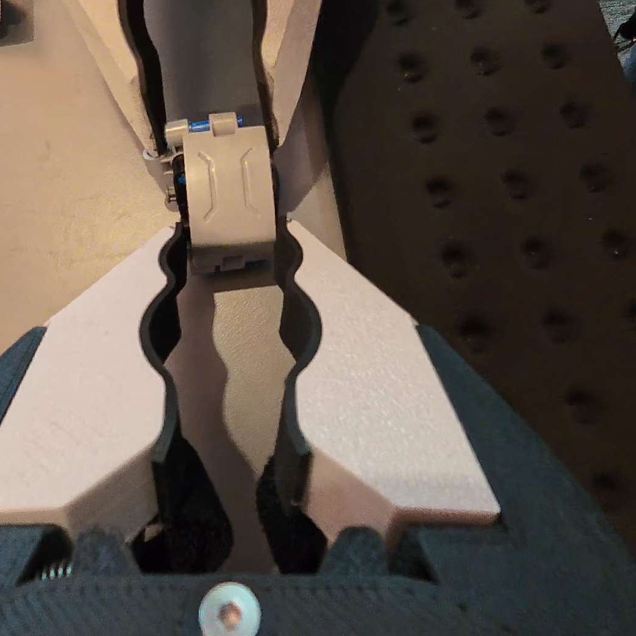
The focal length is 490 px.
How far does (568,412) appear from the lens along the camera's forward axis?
14.9 cm

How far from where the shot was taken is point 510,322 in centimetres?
15.1

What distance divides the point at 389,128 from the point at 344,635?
0.14m

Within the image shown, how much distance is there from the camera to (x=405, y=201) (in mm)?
152

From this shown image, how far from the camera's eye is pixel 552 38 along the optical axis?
0.17 m

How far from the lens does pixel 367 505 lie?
6.9cm

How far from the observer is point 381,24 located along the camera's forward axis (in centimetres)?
16.1

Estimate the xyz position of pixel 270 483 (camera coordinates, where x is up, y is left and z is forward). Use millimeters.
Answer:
(-48, 16, 152)

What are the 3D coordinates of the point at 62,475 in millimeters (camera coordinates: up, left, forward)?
(-21, 35, 64)

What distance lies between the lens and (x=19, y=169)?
0.15 m

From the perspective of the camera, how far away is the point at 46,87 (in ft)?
0.53

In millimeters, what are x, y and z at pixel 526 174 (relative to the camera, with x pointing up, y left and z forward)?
(45, -61, 159)

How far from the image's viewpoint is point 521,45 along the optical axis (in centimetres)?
16.7
